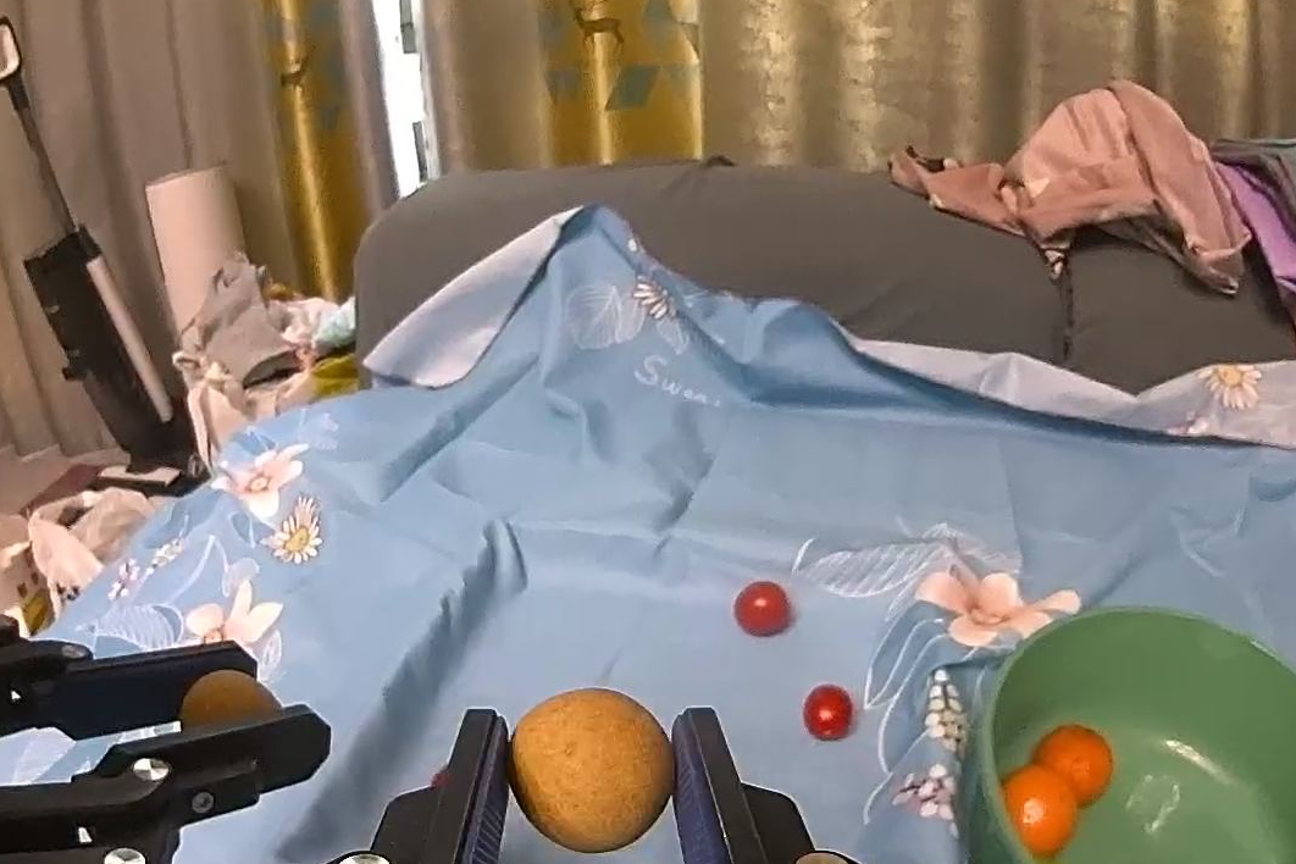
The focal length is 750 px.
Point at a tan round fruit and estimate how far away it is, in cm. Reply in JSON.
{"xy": [591, 765], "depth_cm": 10.7}
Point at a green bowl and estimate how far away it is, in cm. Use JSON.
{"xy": [1201, 831], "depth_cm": 25.6}
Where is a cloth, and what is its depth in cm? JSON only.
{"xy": [1113, 159], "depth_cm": 51.7}
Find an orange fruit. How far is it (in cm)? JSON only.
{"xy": [1072, 748], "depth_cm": 29.0}
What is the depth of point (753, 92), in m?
0.95
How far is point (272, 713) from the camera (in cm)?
15.1
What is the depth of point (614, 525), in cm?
48.4
